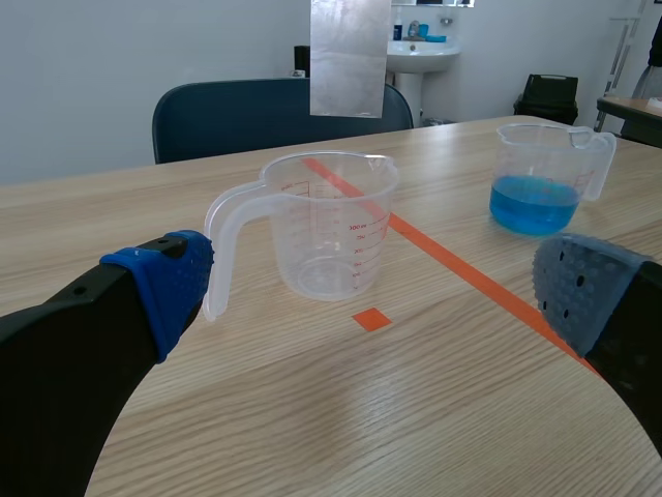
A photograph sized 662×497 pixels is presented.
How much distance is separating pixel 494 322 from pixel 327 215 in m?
0.138

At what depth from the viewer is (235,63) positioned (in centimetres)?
170.4

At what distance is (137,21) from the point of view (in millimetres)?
1387

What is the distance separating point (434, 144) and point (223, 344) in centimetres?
50.7

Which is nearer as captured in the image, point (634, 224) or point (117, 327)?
point (117, 327)

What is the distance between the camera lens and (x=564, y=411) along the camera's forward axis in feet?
0.710

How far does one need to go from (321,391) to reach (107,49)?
61.60 inches

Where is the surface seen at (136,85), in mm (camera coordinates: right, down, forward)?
(-717, -615, 1454)

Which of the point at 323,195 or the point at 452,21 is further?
the point at 452,21

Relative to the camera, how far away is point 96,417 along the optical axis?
0.072m

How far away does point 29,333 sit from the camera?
58mm

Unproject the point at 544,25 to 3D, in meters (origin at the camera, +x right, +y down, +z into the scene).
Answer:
(1.207, -1.327, 2.315)

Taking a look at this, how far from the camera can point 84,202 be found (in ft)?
1.422

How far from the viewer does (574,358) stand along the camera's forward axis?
25.0 centimetres

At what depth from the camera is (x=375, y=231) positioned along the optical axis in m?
0.265

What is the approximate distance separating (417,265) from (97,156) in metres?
1.499

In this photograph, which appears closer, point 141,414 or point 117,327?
point 117,327

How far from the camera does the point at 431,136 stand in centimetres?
68.6

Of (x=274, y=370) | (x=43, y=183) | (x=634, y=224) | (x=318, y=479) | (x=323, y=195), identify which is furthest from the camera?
(x=43, y=183)

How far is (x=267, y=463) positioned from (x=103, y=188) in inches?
15.83

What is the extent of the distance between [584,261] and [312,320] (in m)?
0.203

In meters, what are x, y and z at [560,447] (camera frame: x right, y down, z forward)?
(0.111, 0.095, 0.198)

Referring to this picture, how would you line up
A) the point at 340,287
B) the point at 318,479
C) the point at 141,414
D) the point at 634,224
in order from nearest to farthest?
1. the point at 318,479
2. the point at 141,414
3. the point at 340,287
4. the point at 634,224
